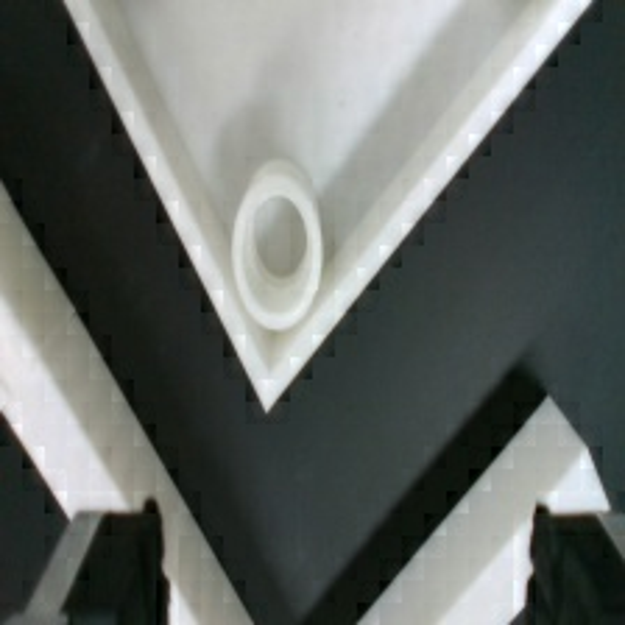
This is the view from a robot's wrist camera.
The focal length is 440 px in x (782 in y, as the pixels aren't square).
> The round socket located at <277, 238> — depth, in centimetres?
17.5 centimetres.
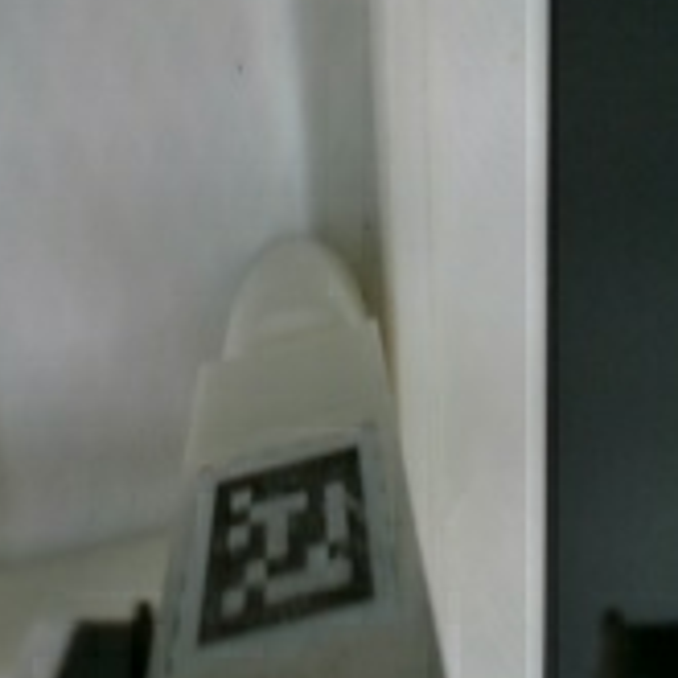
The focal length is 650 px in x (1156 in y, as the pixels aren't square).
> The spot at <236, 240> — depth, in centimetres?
13.5 centimetres.
